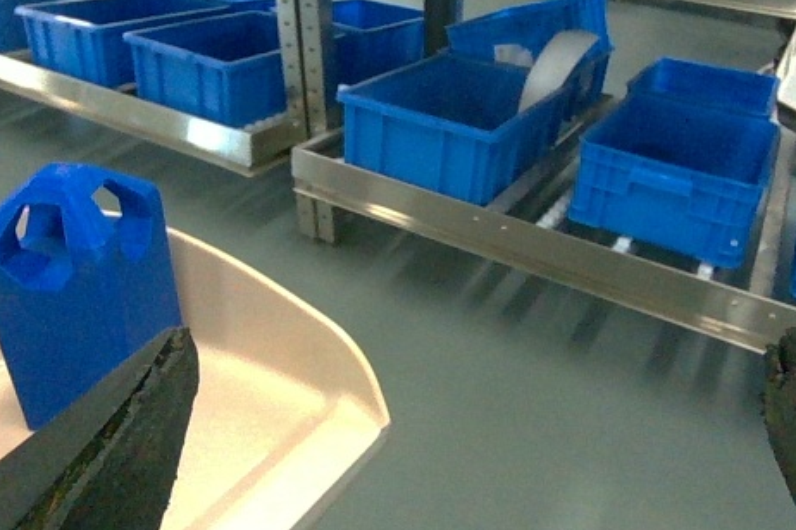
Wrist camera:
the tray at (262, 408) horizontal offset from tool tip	left 63 mm
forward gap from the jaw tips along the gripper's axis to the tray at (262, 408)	102 mm
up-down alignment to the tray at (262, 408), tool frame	down 122 mm
